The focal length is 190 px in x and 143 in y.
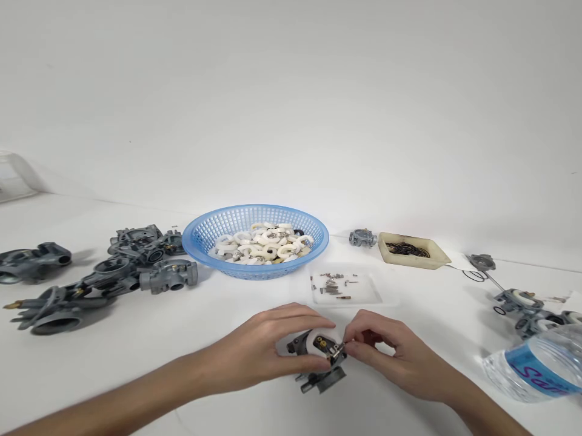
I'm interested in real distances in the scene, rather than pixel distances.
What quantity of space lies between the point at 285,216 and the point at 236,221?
0.126 m

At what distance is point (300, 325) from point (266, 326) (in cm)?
3.5

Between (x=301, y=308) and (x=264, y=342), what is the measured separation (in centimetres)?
6.3

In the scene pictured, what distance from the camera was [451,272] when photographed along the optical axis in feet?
1.487

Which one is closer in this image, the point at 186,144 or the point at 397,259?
the point at 397,259

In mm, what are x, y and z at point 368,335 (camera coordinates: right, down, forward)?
(106, 215, 246)

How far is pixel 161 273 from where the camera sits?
0.362 meters

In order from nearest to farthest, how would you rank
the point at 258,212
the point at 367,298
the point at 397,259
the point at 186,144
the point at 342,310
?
1. the point at 342,310
2. the point at 367,298
3. the point at 397,259
4. the point at 258,212
5. the point at 186,144

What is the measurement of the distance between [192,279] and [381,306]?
35.8 centimetres

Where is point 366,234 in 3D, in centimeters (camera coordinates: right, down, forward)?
(21.6, 6.4, 50.9)

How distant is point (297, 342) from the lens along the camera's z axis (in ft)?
0.791

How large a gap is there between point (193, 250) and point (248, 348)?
21.8 cm

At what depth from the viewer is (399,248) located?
20.72 inches

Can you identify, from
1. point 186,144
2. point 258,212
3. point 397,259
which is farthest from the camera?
point 186,144

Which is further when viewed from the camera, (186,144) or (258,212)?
(186,144)

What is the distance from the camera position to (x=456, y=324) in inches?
12.63

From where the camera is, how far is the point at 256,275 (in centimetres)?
36.1

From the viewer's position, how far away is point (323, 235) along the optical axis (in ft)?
1.384

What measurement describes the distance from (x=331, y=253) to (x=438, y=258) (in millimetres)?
304

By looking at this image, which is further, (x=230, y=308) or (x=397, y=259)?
(x=397, y=259)

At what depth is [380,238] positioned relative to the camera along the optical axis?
524 millimetres

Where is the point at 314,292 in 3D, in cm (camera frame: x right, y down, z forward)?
(4.9, 19.6, 37.4)

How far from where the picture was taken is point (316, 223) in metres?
0.469
